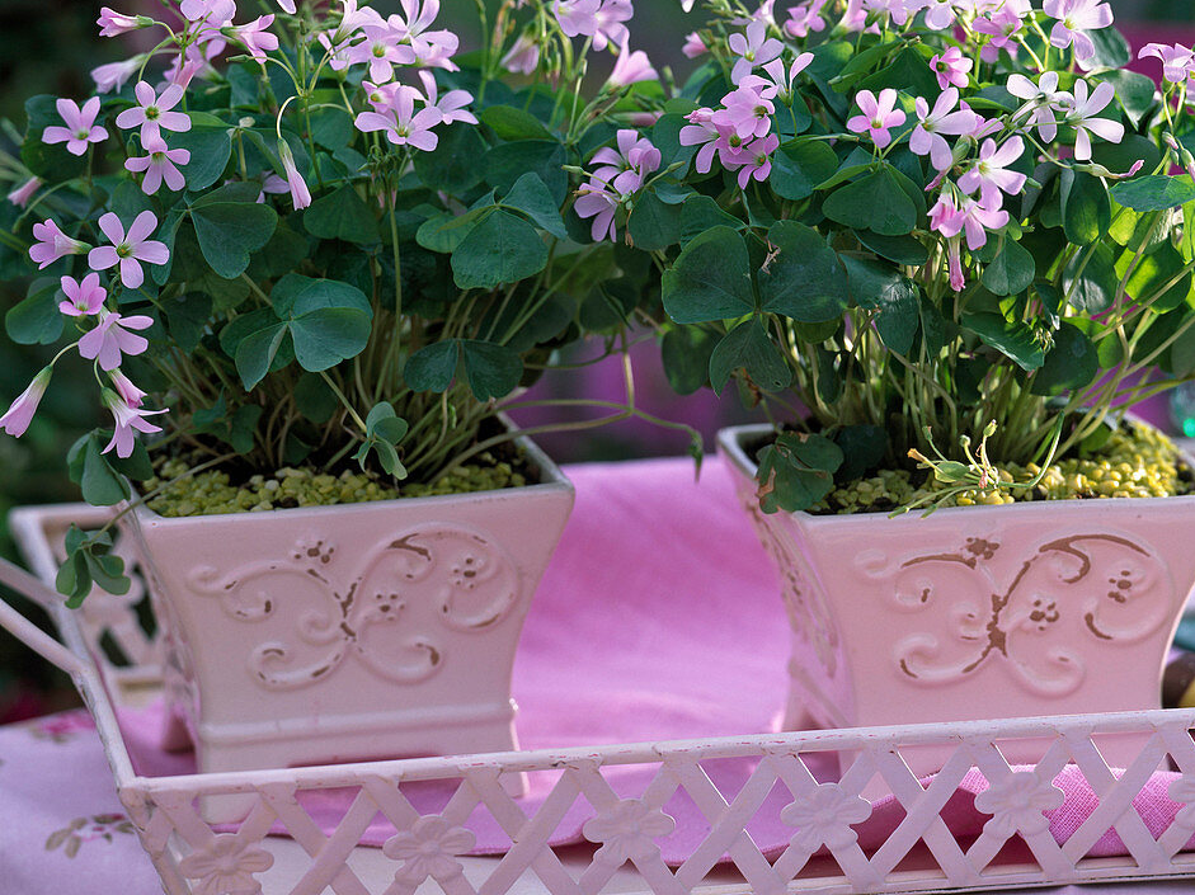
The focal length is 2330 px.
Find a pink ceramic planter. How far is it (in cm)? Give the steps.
Location: (982, 606)
Endpoints: (790, 615), (1188, 593)
Span in the image = √((1188 - 790)² + (615 - 593)²) = 399 px
True span ≈ 11.7 cm
Depth = focal length · true span / span in the image = 2330 · 11.7 / 399 = 68.3 cm
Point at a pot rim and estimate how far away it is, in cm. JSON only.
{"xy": [982, 510], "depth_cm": 67.1}
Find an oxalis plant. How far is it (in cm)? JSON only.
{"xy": [963, 213], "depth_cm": 63.1}
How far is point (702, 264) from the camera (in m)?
0.642
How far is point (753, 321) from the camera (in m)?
0.651
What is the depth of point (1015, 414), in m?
0.706
